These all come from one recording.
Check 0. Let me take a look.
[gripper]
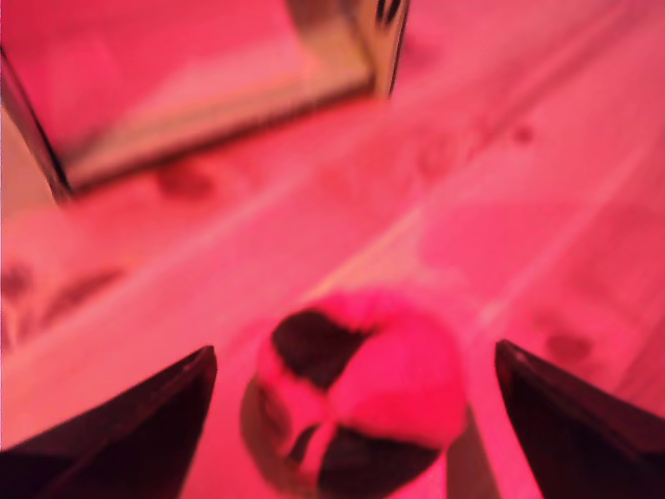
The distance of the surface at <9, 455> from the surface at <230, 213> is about 15.1 cm.
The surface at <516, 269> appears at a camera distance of 19.9 cm.
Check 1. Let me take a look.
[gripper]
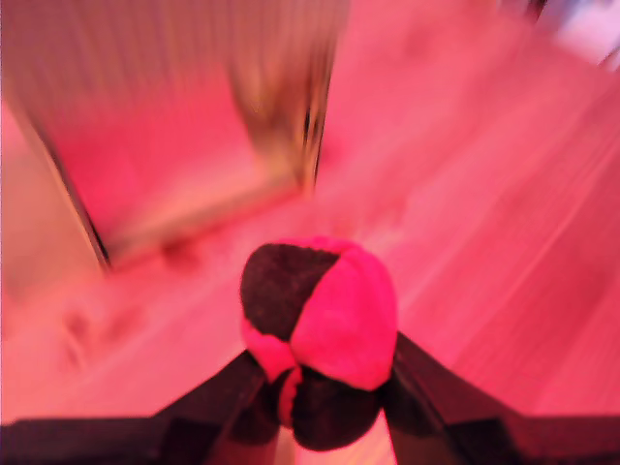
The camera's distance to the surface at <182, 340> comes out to 29.1 cm.
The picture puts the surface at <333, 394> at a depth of 9.3 cm.
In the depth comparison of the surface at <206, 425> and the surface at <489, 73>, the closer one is the surface at <206, 425>.
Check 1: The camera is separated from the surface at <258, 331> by 9.6 cm.
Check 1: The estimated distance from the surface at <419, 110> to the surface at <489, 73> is 13.7 cm.
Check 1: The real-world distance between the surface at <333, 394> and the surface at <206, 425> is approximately 3.1 cm.
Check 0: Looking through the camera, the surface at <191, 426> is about 11.2 cm away.
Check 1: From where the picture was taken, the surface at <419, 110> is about 48.2 cm away.
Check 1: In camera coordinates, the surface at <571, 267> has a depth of 35.8 cm.
